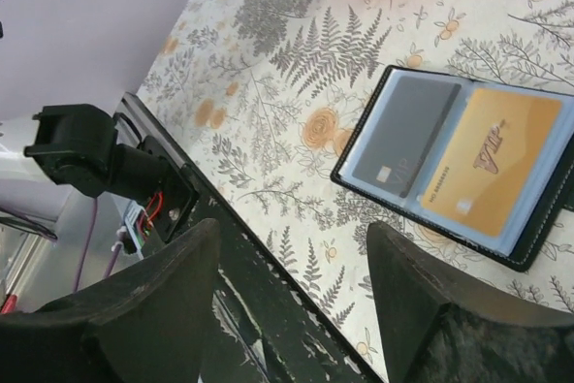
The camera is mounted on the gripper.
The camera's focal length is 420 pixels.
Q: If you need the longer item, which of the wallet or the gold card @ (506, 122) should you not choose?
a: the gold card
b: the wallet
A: a
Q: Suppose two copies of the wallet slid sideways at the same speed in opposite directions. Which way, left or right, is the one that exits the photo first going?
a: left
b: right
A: b
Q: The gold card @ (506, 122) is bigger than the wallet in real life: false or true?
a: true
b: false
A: b
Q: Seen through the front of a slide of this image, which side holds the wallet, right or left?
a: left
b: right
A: b
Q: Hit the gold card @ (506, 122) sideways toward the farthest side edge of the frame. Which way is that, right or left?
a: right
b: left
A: b
